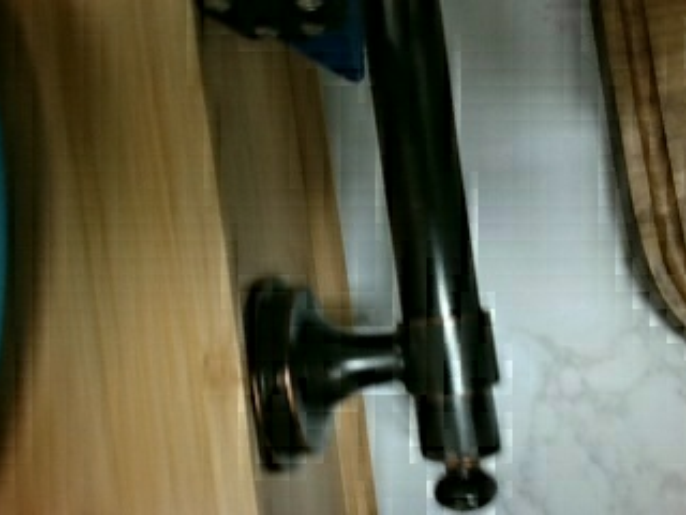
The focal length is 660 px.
Depth to point [663, 226], please. [cm] Around 22.5 cm.
Report the depth value at point [513, 267]. [cm] It's 25.2 cm away.
At what distance from the camera does point [350, 458] appear (cm)? Roughly 24.5 cm.
For this image, is point [48, 249] less than 30 cm away from the camera? True or false? true
